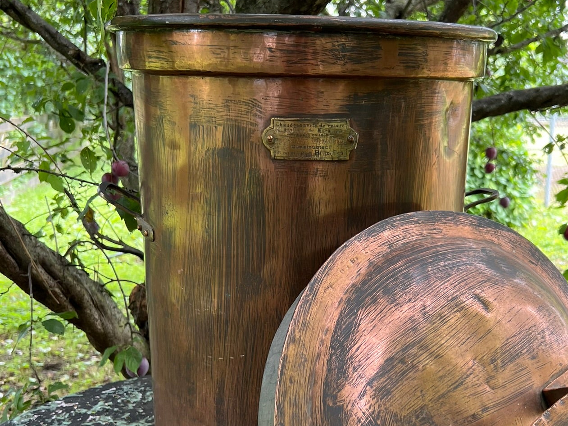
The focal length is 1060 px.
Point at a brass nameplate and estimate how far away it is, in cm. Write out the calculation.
Pixel: (310, 139)
Edges: (262, 137), (357, 141)
Size in pixels = √((357 − 262)² + (141 − 137)²) = 95 px
Real size ≈ 6.8 cm
Depth = focal length × real size / size in pixels = 1060 × 6.8 / 95 = 75.9 cm
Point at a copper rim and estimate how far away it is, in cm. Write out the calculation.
Pixel: (302, 25)
Edges: (114, 20), (496, 33)
Size in pixels = √((496 − 114)² + (33 − 20)²) = 382 px
Real size ≈ 26.4 cm
Depth = focal length × real size / size in pixels = 1060 × 26.4 / 382 = 73.3 cm
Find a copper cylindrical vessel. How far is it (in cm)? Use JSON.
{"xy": [270, 207], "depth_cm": 77.9}
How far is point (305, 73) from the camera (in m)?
0.74
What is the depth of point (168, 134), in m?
0.80
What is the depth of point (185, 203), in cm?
80.4
